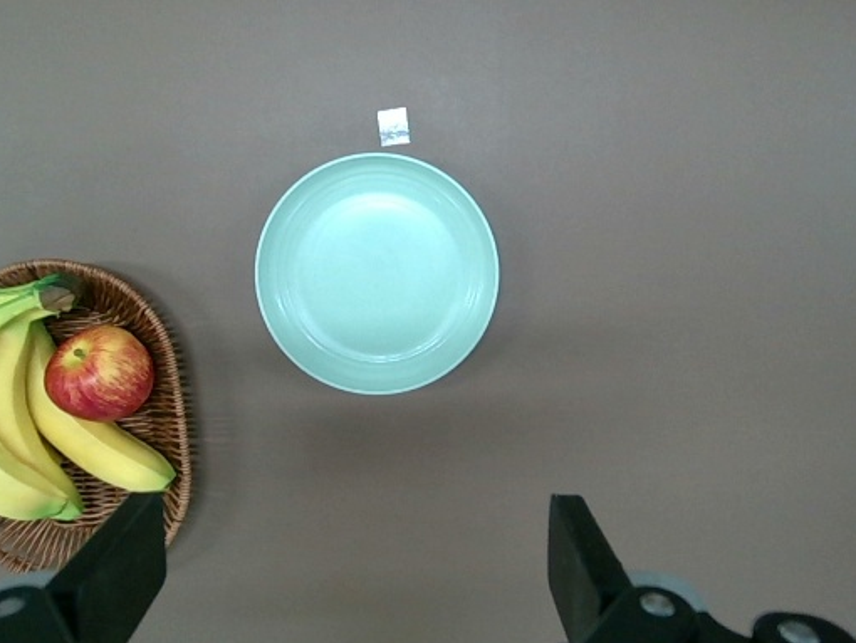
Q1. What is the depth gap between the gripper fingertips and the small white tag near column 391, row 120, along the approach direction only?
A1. around 15.6 in

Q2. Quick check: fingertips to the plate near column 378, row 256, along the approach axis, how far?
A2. around 15.3 in

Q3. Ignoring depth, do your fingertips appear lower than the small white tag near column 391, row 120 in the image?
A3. yes

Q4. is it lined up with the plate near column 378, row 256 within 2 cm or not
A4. no

